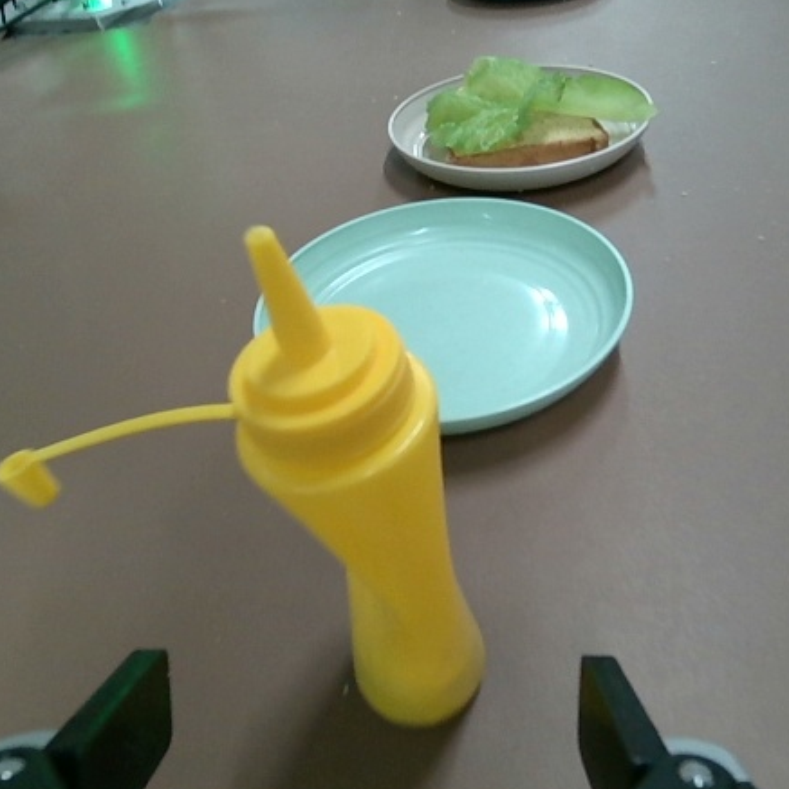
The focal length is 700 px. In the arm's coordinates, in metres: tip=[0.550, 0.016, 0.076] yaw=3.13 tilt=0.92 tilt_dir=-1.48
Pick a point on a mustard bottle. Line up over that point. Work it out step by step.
Mustard bottle: at (336, 407)
Spot straight below the gripper: (423, 778)
Error right in the image ≈ 0.002 m
Error up in the image ≈ 0.023 m
Image right, in the arm's axes = (cos(yaw), sin(yaw)) = (cos(3.13), sin(3.13)) = (-1.000, 0.012)
Image up, in the arm's axes = (-sin(yaw), cos(yaw)) = (-0.012, -1.000)
Move = error right × image right + error up × image up = 0.002 × (-1.000, 0.012) + 0.023 × (-0.012, -1.000) = (-0.002, -0.023) m
Goal = tip + move = (0.550, 0.016) + (-0.002, -0.023) = (0.548, -0.007) m
Distance to move = √((-0.002)² + (-0.023)²) = 0.023 m
Lined up before the move (within 0.02 m)? 0.023 ≥ 0.02, so no
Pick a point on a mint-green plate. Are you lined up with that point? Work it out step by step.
Mint-green plate: at (504, 295)
Spot straight below the gripper: (423, 778)
Error right in the image ≈ 0.048 m
Error up in the image ≈ 0.253 m
Image right, in the arm's axes = (cos(yaw), sin(yaw)) = (cos(3.13), sin(3.13)) = (-1.000, 0.012)
Image up, in the arm's axes = (-sin(yaw), cos(yaw)) = (-0.012, -1.000)
Move = error right × image right + error up × image up = 0.048 × (-1.000, 0.012) + 0.253 × (-0.012, -1.000) = (-0.051, -0.252) m
Goal = tip + move = (0.550, 0.016) + (-0.051, -0.252) = (0.499, -0.236) m
Distance to move = √((-0.051)² + (-0.252)²) = 0.257 m
Lined up (within 0.02 m)? 0.257 ≥ 0.02, so no
